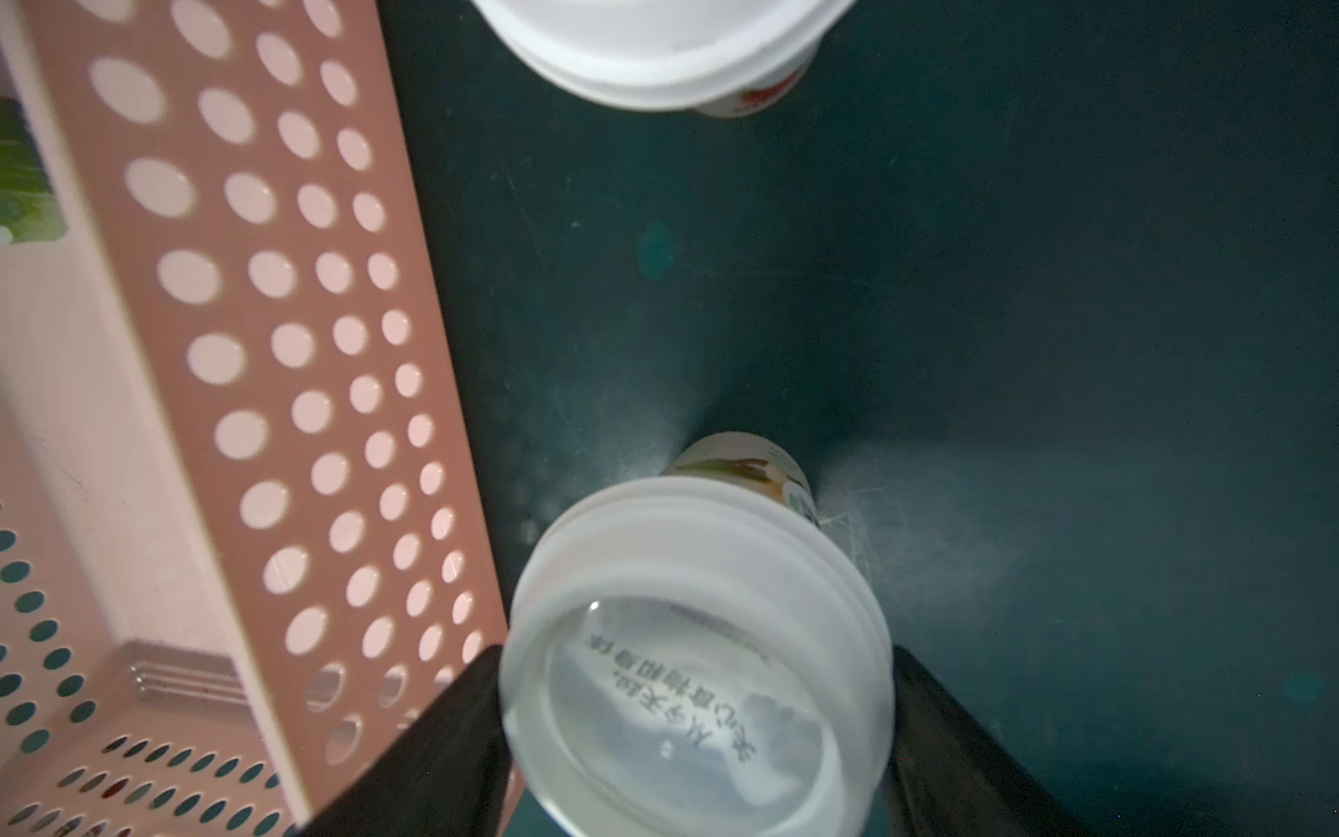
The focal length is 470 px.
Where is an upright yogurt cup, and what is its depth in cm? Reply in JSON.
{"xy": [695, 718], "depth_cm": 7.9}
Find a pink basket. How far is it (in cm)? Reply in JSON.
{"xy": [238, 361], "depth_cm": 9.1}
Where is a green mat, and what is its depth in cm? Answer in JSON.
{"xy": [1012, 290], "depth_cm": 12.1}
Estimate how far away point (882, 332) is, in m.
0.130
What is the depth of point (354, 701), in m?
0.113
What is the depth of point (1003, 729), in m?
0.151
